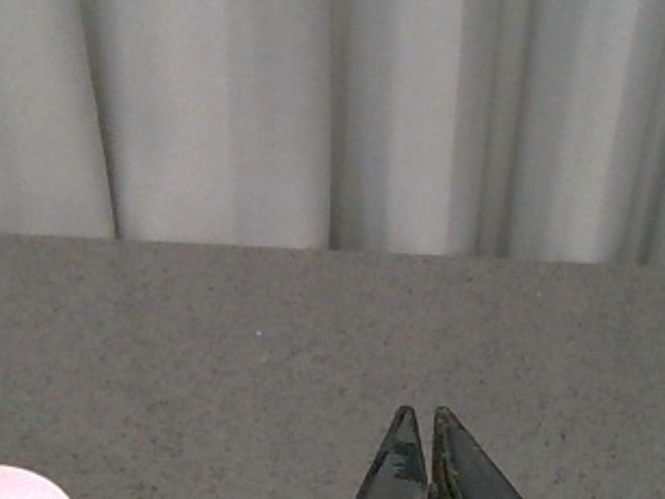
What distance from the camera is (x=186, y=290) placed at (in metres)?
0.641

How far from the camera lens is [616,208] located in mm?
678

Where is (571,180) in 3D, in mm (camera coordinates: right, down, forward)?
(188, -55, 676)

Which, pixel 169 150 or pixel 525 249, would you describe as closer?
pixel 169 150

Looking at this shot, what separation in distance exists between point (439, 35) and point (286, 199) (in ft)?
0.572

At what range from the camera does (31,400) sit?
0.539 m

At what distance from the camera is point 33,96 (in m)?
0.630

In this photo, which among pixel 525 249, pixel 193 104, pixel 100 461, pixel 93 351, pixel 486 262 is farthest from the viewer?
pixel 525 249

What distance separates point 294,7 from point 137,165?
0.607 feet

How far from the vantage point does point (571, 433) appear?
1.698ft

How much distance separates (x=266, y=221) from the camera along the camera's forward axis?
0.689 meters

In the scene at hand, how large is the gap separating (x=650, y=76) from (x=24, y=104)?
1.508ft

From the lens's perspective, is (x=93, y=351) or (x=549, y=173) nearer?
(x=93, y=351)

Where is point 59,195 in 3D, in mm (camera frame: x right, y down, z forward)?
(-218, -43, 686)

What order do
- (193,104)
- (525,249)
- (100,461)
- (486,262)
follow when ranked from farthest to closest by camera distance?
(525,249)
(486,262)
(193,104)
(100,461)

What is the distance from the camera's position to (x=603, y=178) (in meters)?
0.661

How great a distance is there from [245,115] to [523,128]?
223 millimetres

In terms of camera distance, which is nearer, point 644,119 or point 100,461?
point 100,461

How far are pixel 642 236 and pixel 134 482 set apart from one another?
0.467m

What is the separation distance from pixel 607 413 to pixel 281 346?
215mm

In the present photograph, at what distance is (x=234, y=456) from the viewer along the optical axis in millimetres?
497

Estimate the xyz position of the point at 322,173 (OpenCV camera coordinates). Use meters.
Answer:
(-0.008, -0.060, 0.678)

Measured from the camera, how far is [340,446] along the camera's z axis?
1.660ft
